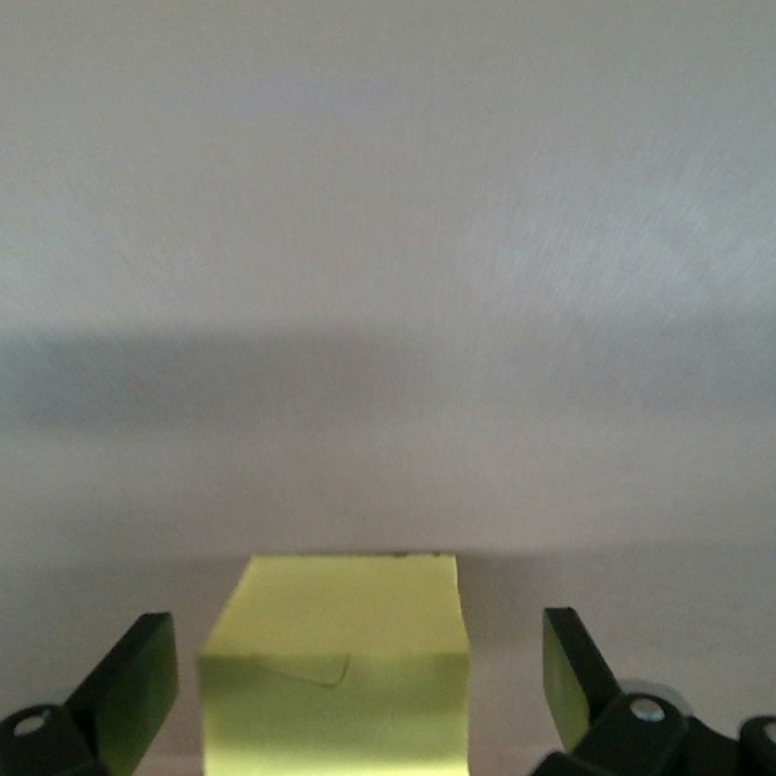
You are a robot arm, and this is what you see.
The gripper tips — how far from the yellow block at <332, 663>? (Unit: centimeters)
2.8
